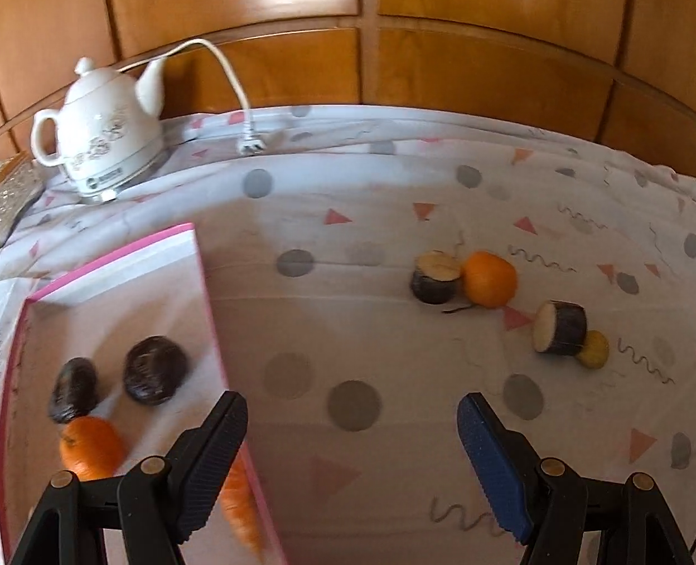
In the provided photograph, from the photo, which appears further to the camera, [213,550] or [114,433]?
[114,433]

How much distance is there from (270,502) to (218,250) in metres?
0.198

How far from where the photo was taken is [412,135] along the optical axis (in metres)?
0.394

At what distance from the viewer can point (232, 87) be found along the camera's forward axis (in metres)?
0.418

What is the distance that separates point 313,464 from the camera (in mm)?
155

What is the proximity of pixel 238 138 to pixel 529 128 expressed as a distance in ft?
1.364

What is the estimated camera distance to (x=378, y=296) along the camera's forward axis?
23.4cm

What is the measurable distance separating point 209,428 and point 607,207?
1.423ft

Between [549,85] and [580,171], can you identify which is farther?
[549,85]

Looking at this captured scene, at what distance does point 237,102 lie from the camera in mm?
436

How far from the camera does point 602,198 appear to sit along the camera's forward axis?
1.048 feet

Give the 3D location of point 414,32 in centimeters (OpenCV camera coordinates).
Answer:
(8.5, -33.0, 35.5)

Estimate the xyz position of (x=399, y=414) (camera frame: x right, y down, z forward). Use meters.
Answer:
(0.028, 0.071, 0.175)

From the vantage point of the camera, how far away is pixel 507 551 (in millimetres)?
116

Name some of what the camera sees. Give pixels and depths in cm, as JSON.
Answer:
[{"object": "carrot", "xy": [243, 512], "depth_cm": 12.4}, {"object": "pink tray", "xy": [159, 301], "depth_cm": 23.0}]

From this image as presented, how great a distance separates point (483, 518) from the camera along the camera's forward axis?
13.1cm

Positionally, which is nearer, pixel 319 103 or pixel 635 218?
pixel 635 218

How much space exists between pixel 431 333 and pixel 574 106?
1.497ft
